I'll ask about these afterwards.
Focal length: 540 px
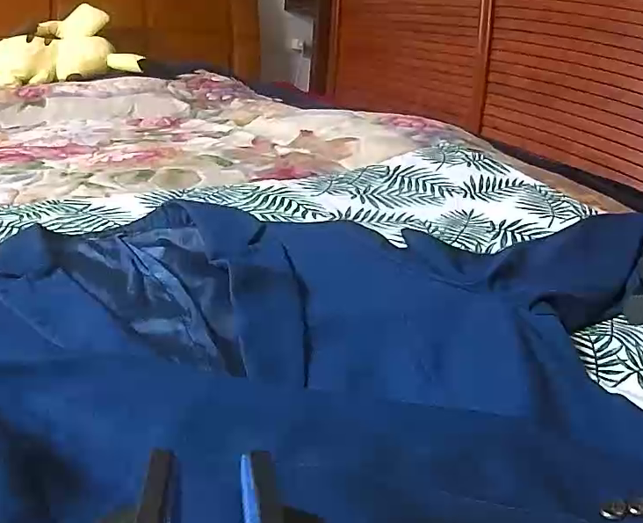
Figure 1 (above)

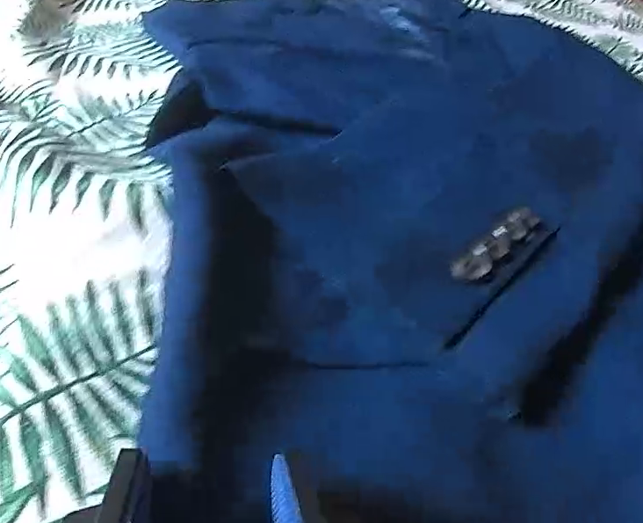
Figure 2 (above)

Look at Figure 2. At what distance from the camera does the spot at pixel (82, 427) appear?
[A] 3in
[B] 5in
B
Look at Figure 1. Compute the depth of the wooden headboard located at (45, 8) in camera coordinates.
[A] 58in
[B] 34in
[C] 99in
A
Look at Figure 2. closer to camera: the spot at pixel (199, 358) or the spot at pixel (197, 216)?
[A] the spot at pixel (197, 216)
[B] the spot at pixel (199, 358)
B
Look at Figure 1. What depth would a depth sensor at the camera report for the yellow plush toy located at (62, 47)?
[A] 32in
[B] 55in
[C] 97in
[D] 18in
B
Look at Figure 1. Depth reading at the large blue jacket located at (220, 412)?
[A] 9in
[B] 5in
A
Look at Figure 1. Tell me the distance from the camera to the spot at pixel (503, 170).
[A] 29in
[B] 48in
A
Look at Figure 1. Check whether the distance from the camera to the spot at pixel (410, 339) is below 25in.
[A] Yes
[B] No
A
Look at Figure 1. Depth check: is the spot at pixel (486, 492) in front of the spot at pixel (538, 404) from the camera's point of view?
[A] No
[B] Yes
B
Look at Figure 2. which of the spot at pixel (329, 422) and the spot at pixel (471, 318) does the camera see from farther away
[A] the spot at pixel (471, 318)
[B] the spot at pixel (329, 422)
A
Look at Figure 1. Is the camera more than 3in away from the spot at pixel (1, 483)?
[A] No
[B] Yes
B
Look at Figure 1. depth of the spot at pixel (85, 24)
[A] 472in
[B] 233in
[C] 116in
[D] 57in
D
